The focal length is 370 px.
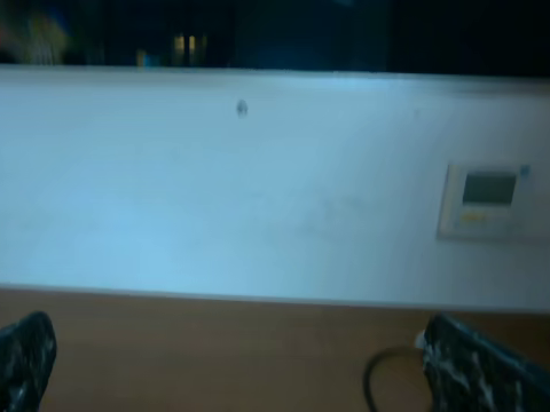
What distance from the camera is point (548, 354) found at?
1.953 feet

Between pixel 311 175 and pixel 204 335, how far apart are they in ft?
1.021

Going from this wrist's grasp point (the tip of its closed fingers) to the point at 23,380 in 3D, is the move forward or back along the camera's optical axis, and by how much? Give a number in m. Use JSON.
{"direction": "back", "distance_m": 0.017}

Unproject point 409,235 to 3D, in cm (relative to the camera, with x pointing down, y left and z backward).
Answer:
(5.1, -23.2, -67.5)

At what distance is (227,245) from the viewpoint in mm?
658

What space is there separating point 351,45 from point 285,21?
110 millimetres

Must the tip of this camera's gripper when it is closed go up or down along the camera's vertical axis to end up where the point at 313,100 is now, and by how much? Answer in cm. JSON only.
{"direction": "up", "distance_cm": 20.6}

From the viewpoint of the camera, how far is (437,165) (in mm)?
649

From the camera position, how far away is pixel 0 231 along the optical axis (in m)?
0.622

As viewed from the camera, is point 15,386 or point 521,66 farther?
point 521,66

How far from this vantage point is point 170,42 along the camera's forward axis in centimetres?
57.7

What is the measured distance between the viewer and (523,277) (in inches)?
27.85

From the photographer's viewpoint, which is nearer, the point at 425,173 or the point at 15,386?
the point at 15,386

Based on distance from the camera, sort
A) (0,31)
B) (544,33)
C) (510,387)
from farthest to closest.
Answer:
(544,33) → (0,31) → (510,387)

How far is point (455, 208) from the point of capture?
666 millimetres

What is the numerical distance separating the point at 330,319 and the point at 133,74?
1.699ft

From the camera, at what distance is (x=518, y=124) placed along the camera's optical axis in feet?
2.106

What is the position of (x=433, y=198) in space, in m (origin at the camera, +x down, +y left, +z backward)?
(-0.013, -0.267, -0.662)

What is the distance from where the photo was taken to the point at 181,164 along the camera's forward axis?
61.9cm

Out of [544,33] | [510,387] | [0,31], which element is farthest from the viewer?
[544,33]

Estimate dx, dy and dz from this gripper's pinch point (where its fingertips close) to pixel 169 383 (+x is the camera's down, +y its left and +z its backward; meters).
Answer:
(0.190, 0.123, -0.361)

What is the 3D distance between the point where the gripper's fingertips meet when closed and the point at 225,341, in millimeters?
491

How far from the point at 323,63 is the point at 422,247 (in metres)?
0.360

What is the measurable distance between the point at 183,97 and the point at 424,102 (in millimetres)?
389

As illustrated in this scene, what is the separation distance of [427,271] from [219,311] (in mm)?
377

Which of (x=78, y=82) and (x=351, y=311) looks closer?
(x=78, y=82)

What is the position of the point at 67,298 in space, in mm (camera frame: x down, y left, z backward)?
(167, 375, -632)
